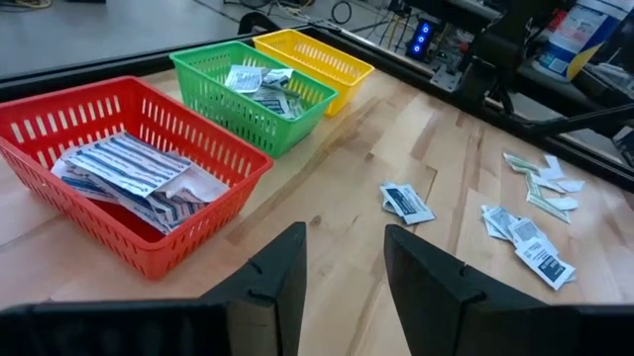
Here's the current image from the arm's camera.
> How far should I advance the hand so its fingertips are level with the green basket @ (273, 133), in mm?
~213 mm
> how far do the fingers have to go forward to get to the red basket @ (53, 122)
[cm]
~13.2 cm
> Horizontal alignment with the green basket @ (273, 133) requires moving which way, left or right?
left
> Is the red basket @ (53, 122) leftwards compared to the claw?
yes
